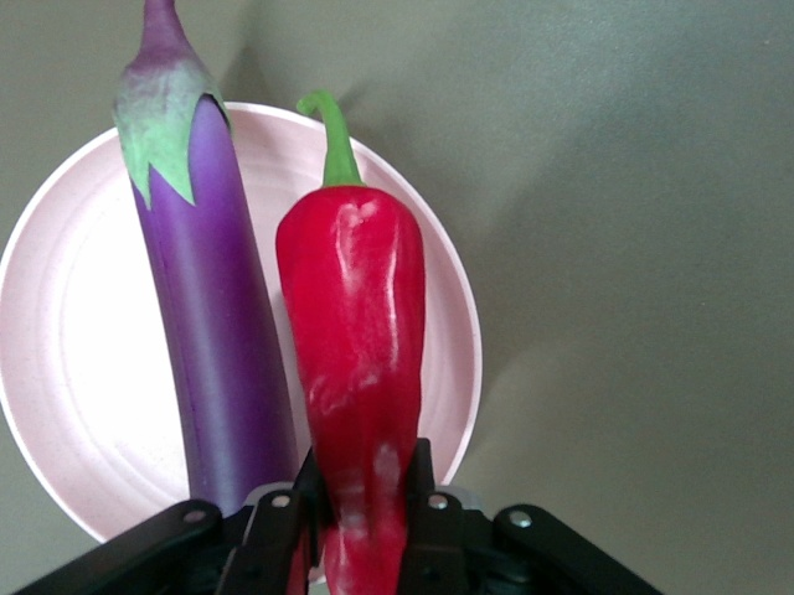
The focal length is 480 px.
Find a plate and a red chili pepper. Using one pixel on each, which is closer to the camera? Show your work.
Plate: at (89, 402), depth ~ 21.3 cm
Red chili pepper: at (349, 241), depth ~ 13.4 cm
Comparison: 13.4 < 21.3
Answer: red chili pepper
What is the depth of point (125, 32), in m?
0.203
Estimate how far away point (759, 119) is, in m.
0.191
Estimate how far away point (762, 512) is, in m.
0.210
